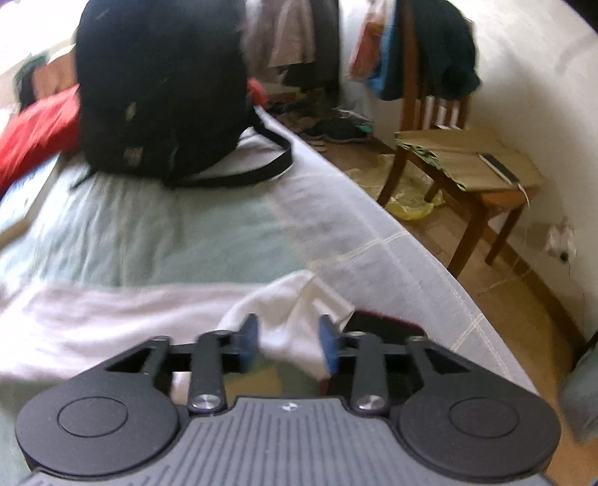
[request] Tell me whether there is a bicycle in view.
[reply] No, there is no bicycle in view.
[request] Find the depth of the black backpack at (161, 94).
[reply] 31.7 centimeters
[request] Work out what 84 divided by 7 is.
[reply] 12
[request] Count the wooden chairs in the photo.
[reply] One chair
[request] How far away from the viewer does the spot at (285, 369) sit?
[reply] 20.1 centimeters
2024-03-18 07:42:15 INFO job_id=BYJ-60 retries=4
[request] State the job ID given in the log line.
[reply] BYJ-60
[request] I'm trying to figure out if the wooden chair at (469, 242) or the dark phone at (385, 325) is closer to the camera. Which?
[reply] the dark phone
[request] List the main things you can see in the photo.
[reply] There is a bed with a black backpack and a white cloth on it, a red item, a wooden chair with clothes hanging on it, a phone, and some shoes.
